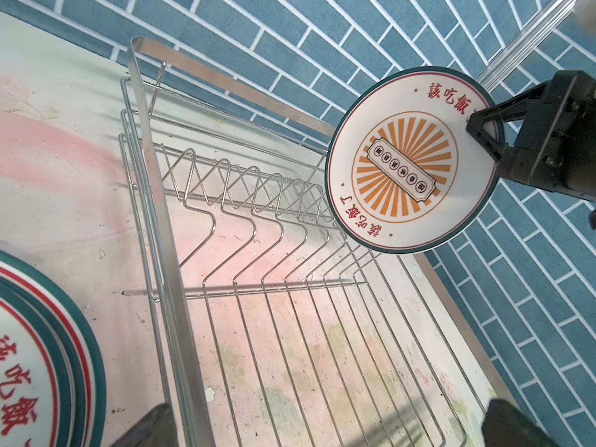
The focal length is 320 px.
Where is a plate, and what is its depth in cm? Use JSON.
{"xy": [411, 179], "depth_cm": 31.3}
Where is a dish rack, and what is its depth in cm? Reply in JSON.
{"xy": [305, 349], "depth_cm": 33.3}
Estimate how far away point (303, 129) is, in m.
0.646
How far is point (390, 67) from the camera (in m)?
0.610
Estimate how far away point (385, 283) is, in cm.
52.1
